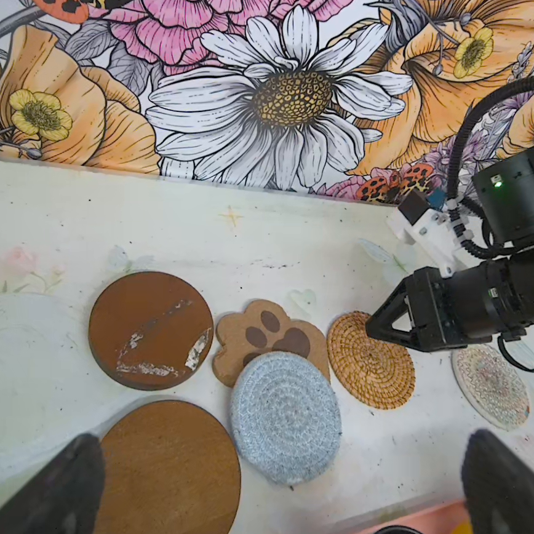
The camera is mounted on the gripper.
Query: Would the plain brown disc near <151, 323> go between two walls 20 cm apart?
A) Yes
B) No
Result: A) Yes
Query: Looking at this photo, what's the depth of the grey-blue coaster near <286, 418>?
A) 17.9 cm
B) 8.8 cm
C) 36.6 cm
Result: C) 36.6 cm
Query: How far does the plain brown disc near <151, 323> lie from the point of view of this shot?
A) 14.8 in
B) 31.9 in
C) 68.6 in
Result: A) 14.8 in
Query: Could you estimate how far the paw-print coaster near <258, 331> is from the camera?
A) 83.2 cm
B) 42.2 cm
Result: B) 42.2 cm
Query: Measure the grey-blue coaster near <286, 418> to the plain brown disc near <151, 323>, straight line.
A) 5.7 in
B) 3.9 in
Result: A) 5.7 in
